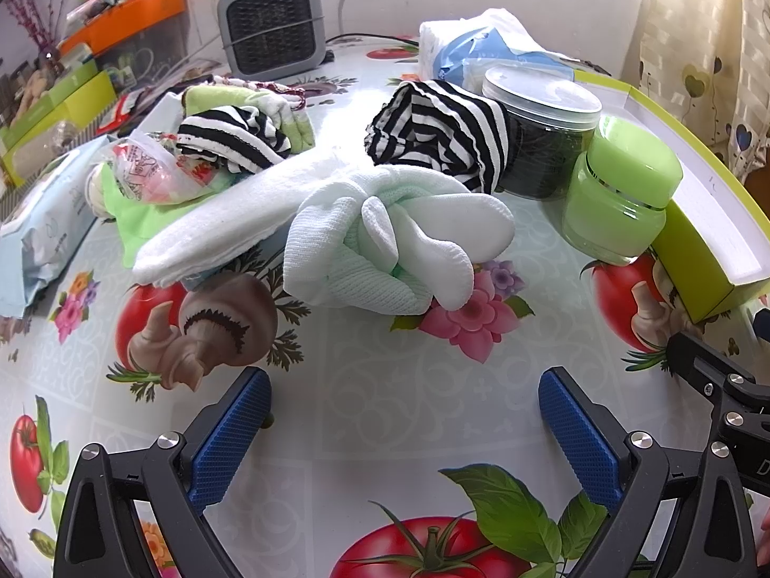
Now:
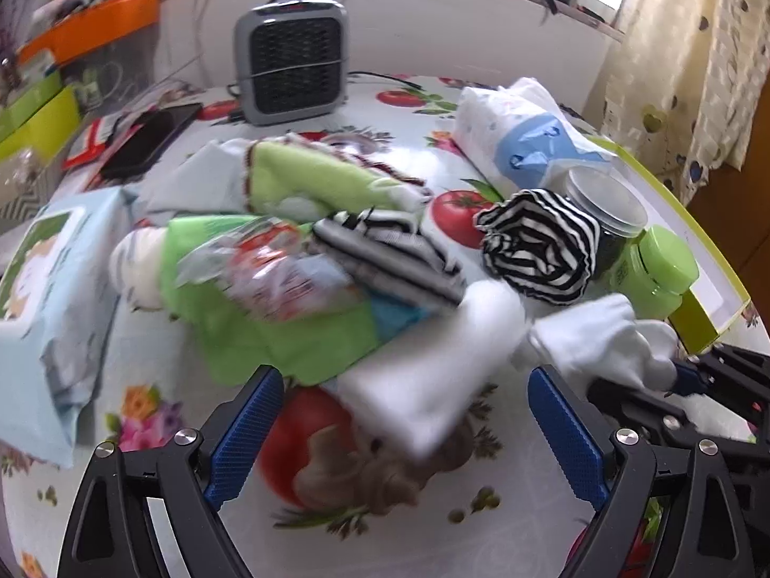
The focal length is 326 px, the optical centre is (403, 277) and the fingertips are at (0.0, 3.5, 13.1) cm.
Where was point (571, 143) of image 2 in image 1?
[505, 45]
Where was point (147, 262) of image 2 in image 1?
[98, 178]
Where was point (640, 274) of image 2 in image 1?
[585, 180]
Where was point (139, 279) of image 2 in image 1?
[94, 192]
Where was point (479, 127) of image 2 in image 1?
[425, 55]
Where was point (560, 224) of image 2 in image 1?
[440, 108]
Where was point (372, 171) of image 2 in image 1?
[260, 90]
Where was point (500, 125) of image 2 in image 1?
[438, 47]
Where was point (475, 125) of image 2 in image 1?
[424, 55]
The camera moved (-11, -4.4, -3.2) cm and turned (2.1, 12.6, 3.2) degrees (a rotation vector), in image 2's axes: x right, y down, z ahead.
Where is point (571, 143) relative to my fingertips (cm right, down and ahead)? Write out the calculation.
Match in image 1: (505, 45)
Lens distortion: too large to triangulate
Depth by eye ≈ 21.1 cm
Right of the camera ≈ 12.9 cm
Down from the camera ≈ -10.3 cm
From the fingertips = (right, down, depth) − fingertips = (12.9, -10.3, 21.1) − (0.0, 3.5, 13.1) = (12.9, -13.8, 8.0) cm
Would the fingertips close on that exact spot? no
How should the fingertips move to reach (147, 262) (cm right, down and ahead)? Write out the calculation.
Match in image 1: (98, 178)
Lens distortion: too large to triangulate
Depth by eye ≈ 12.5 cm
Right of the camera ≈ -12.7 cm
Down from the camera ≈ -0.8 cm
From the fingertips = (right, down, depth) − fingertips = (-12.7, -0.8, 12.5) − (0.0, 3.5, 13.1) = (-12.7, -4.3, -0.6) cm
Would the fingertips close on that exact spot? no
